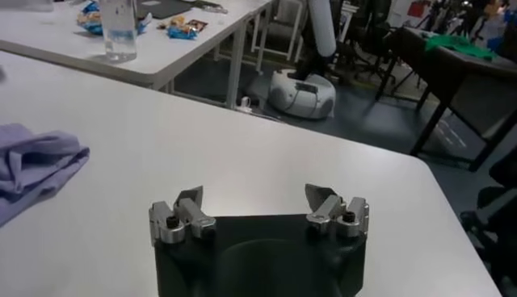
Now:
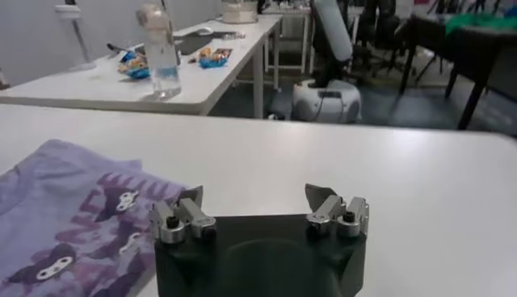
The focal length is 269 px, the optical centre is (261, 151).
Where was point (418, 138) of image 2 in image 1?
[347, 149]
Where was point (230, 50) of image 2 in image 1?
[205, 24]
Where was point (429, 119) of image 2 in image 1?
[396, 130]
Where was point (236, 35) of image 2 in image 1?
[218, 9]
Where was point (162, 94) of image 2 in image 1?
[115, 57]
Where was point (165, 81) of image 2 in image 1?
[117, 43]
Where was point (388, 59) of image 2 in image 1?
[372, 63]
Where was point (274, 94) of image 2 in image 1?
[254, 76]
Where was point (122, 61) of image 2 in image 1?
[83, 11]
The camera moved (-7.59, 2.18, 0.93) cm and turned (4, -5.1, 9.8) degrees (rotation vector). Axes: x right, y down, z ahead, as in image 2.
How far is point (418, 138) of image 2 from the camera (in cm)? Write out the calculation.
Match in image 1: (347, 149)
Lens distortion: small
Corrected for the turn = (347, 149) rotated by (-4, 5.1, -9.8) degrees = (374, 151)
Shift in x = 374 − 418 = -44 px
Pixels from centre = 374 − 261 = 113 px
Depth = (focal length × move right − pixels from centre × move ahead) / shift = (269 × (-7.59) − 113 × 0.93) / (-44) = (-2041.71 − 105.09) / (-44) = -2146.8 / (-44) = 48.8 cm
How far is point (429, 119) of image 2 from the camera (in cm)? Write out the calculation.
Match in image 1: (396, 130)
Lens distortion: small
Corrected for the turn = (396, 130) rotated by (-4, 5.1, -9.8) degrees = (422, 122)
Shift in x = 422 − 429 = -7 px, too small to triangulate
Depth ≈ 236.3 cm
